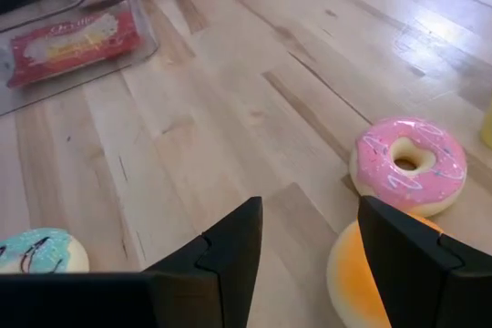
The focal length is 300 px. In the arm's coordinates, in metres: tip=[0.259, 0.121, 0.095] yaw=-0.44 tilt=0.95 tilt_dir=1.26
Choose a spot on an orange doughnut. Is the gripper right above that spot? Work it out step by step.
Orange doughnut: pixel (358, 268)
Where the gripper would land: (331, 270)
Gap right in the picture: about 0.017 m
Gap up in the picture: about 0.000 m
Picture right, in the arm's axes = (cos(yaw), sin(yaw)) = (cos(-0.44), sin(-0.44)) = (0.905, -0.426)
Picture up, in the arm's axes = (-sin(yaw), cos(yaw)) = (0.426, 0.905)
Move = gap right * picture right + gap up * picture up = 0.017 * (0.905, -0.426) + 0.000 * (0.426, 0.905) = (0.015, -0.007) m
Goal = tip + move = (0.259, 0.121) + (0.015, -0.007) = (0.274, 0.114) m
Distance to move = sqrt(0.015^2 + (-0.007)^2) = 0.017 m
Lined up (within 0.02 m)? 0.017 < 0.02, so yes
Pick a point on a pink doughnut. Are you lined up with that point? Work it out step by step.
Pink doughnut: pixel (408, 163)
Where the gripper would land: (331, 270)
Gap right in the picture: about 0.066 m
Gap up in the picture: about 0.084 m
Picture right, in the arm's axes = (cos(yaw), sin(yaw)) = (cos(-0.44), sin(-0.44)) = (0.905, -0.426)
Picture up, in the arm's axes = (-sin(yaw), cos(yaw)) = (0.426, 0.905)
Move = gap right * picture right + gap up * picture up = 0.066 * (0.905, -0.426) + 0.084 * (0.426, 0.905) = (0.096, 0.048) m
Goal = tip + move = (0.259, 0.121) + (0.096, 0.048) = (0.355, 0.169) m
Distance to move = sqrt(0.096^2 + 0.048^2) = 0.107 m
Lined up (within 0.02 m)? 0.107 >= 0.02, so no
